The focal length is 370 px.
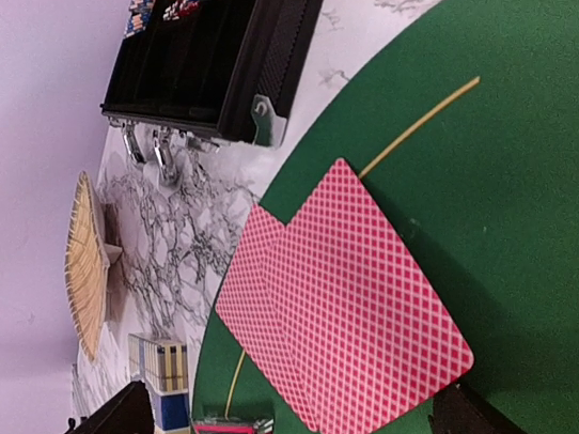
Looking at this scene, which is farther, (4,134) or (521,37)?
(4,134)

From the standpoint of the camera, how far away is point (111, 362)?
35.5 centimetres

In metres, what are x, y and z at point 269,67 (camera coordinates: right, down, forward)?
(-0.009, -0.065, 0.152)

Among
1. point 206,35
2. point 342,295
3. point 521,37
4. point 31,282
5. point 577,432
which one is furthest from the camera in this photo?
point 31,282

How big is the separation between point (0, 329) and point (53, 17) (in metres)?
0.50

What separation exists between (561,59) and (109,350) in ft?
1.45

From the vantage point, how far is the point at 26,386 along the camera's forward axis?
20.48 inches

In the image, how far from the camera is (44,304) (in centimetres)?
51.1

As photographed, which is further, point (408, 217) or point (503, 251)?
point (408, 217)

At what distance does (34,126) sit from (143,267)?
1.057 ft

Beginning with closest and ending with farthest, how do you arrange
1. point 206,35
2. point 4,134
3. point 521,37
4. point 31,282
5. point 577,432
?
point 577,432 < point 521,37 < point 206,35 < point 4,134 < point 31,282

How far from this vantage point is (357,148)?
13.2 centimetres

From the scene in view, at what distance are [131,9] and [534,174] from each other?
1.256 feet

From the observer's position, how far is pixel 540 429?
71 millimetres

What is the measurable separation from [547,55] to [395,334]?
0.316 ft

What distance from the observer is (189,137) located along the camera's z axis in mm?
176

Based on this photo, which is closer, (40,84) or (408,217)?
(408,217)

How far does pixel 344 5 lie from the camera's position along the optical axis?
0.484ft

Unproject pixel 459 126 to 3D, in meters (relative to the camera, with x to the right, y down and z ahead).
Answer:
(0.052, -0.028, 0.102)

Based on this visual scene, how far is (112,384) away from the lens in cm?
35.2

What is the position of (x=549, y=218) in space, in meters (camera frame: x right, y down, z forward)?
(0.067, 0.000, 0.079)

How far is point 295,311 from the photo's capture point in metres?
0.14

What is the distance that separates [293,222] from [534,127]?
0.10 m
